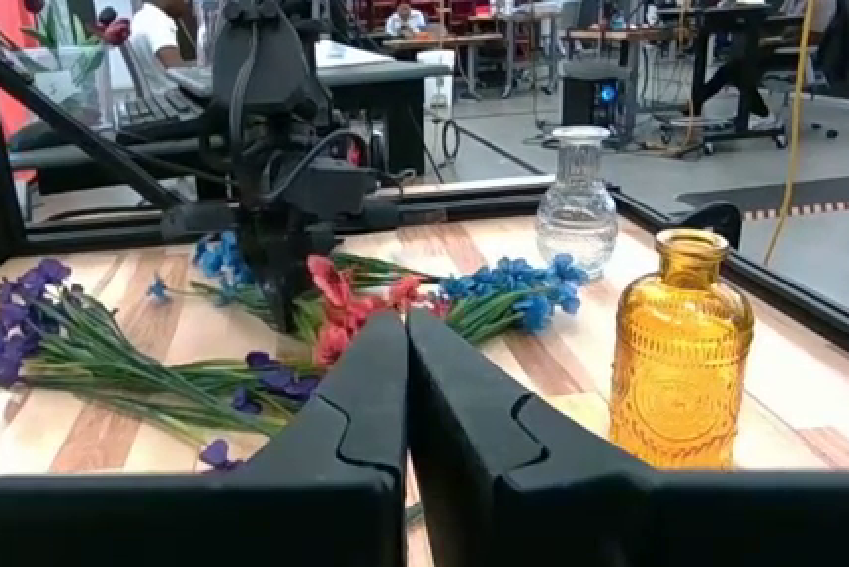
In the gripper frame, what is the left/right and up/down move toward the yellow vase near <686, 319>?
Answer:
Move the gripper 0.158 m to the right and 0.094 m down.
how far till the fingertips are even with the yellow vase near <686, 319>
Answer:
0.182 m.
